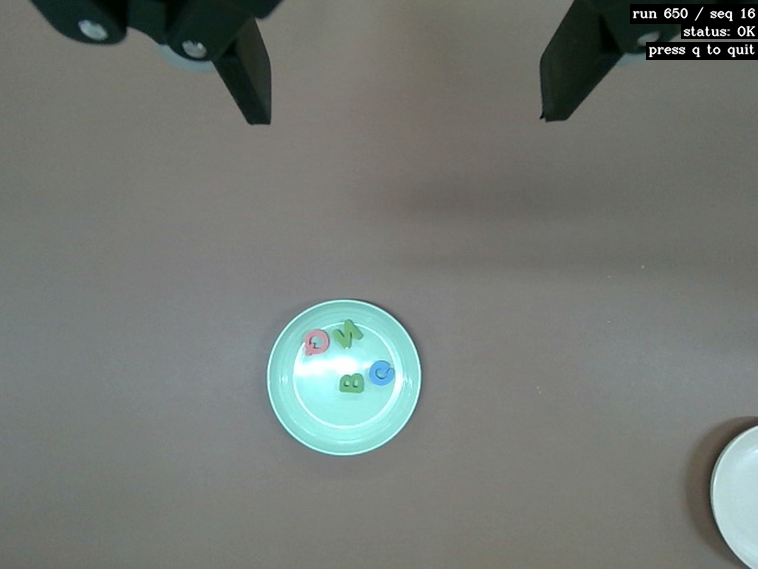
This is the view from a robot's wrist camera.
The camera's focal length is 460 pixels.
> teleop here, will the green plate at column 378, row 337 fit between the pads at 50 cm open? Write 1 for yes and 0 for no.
1
